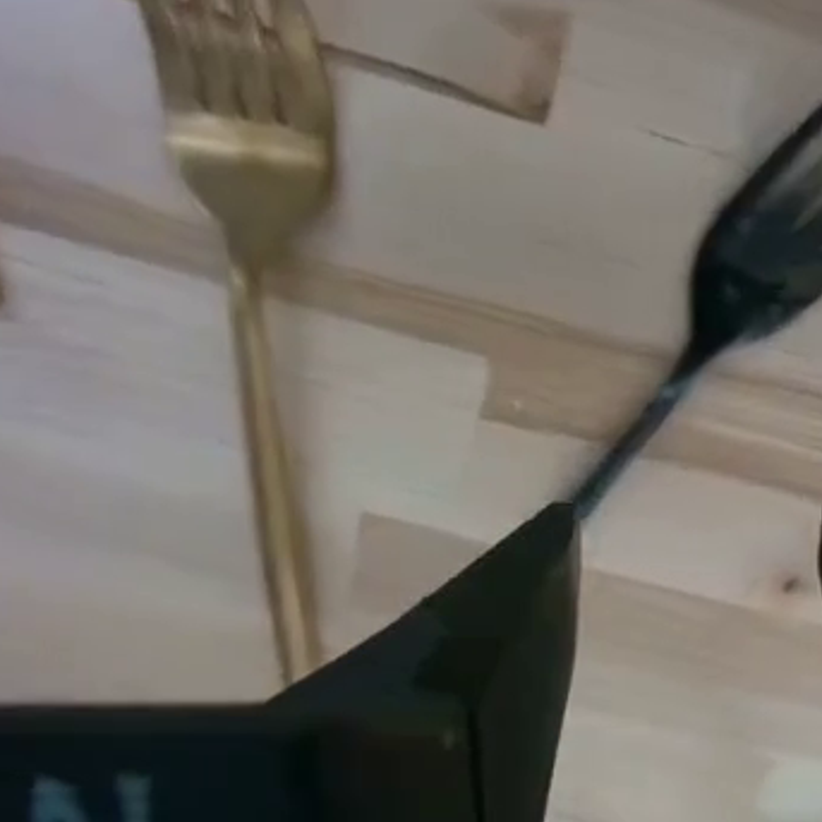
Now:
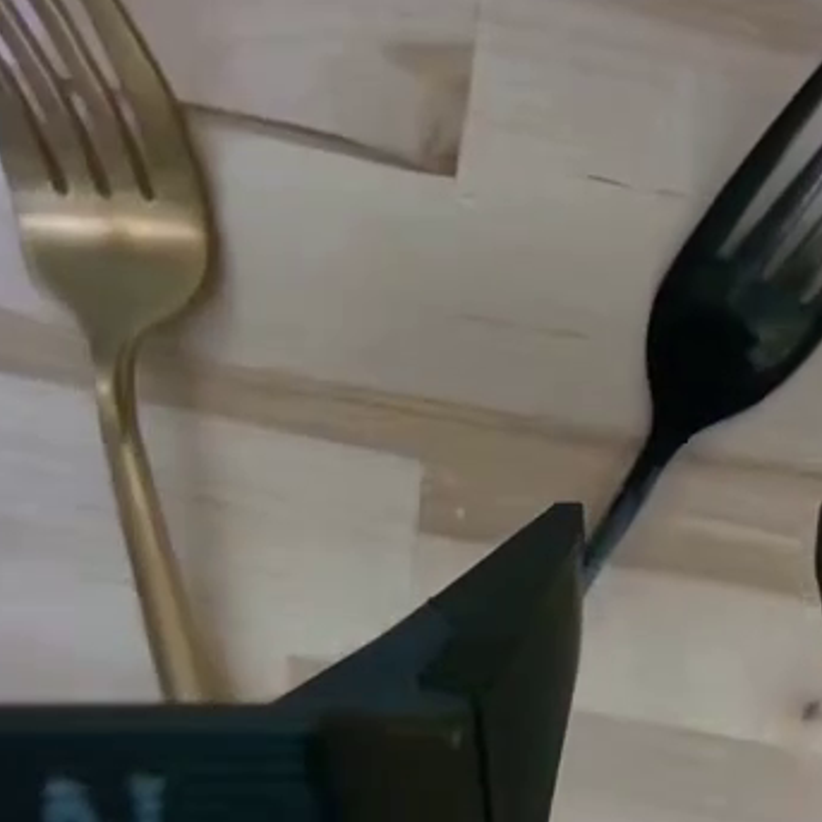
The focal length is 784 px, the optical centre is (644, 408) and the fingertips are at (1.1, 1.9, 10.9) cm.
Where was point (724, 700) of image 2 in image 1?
[717, 570]
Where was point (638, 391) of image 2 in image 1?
[678, 315]
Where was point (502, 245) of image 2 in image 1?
[576, 184]
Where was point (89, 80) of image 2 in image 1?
[249, 22]
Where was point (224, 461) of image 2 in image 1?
[325, 348]
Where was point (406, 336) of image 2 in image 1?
[487, 253]
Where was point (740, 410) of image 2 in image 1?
[760, 338]
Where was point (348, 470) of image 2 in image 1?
[428, 362]
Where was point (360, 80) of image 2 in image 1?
[470, 36]
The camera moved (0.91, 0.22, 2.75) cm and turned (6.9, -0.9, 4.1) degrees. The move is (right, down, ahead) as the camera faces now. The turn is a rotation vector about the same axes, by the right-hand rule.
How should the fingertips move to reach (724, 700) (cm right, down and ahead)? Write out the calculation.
In image 1: (717, 570)
Lens distortion: small, but the shift is too small to rely on once the turn is undone
Depth ≈ 14.5 cm
Right of the camera = (x - centre x) · depth / focal length = (724 - 644) · 14.5 / 784 = 1.5 cm
Down from the camera = (y - centre y) · depth / focal length = (700 - 408) · 14.5 / 784 = 5.4 cm
Offset = (right, down, depth) - fingertips = (1.5, 5.4, 14.5) - (1.1, 1.9, 10.9) = (0.4, 3.5, 3.6) cm
If I closed now, would that point be between the fingertips? no
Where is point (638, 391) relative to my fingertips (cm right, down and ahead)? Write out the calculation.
In image 1: (678, 315)
Lens distortion: small
Corrected for the turn = (678, 315) rotated by (-6.9, 0.9, -4.1) degrees = (687, 407)
Parallax in x = 687 - 638 = 49 px
Pixels from centre = 687 - 644 = 43 px
Depth = (focal length · move right - pixels from centre · move ahead) / parallax = (784 · 0.91 - 43 · 2.75) / 49 = (713.44 - 118.25) / 49 = 595.19 / 49 = 12.1 cm
Right of the camera = (x - centre x) · depth / focal length = (638 - 644) · 12.1 / 784 = -0.1 cm
Down from the camera = (y - centre y) · depth / focal length = (391 - 408) · 12.1 / 784 = -0.3 cm
Offset = (right, down, depth) - fingertips = (-0.1, -0.3, 12.1) - (1.1, 1.9, 10.9) = (-1.2, -2.2, 1.2) cm
If I closed now, would that point be between the fingertips? no
